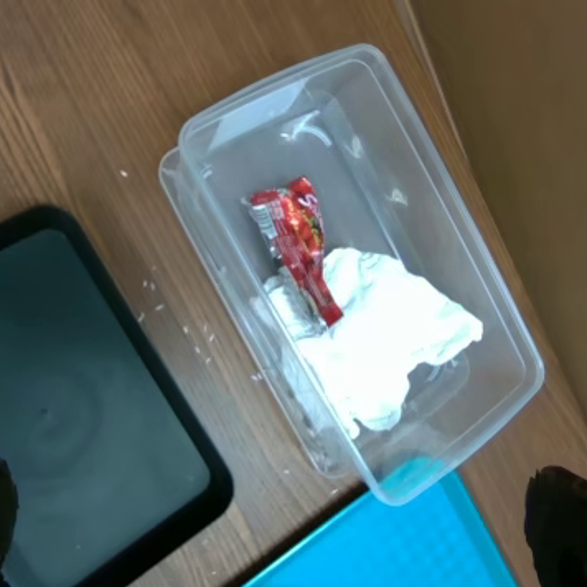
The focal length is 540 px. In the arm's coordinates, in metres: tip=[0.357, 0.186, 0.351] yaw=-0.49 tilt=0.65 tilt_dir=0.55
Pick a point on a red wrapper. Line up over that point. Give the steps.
Red wrapper: pixel (284, 206)
Going straight down, the gripper lands at: (111, 380)
Offset right in the image ≈ 0.136 m
Offset up in the image ≈ 0.149 m
Image right, in the arm's axes = (cos(yaw), sin(yaw)) = (cos(-0.49), sin(-0.49)) = (0.882, -0.471)
Image up, in the arm's axes = (-sin(yaw), cos(yaw)) = (0.471, 0.882)
Move = offset right * image right + offset up * image up = 0.136 * (0.882, -0.471) + 0.149 * (0.471, 0.882) = (0.190, 0.067) m
New position = tip + move = (0.357, 0.186) + (0.190, 0.067) = (0.547, 0.253) m
Distance to move = sqrt(0.190^2 + 0.067^2) = 0.201 m
Already lined up (within 0.02 m)? 0.201 >= 0.02, so no
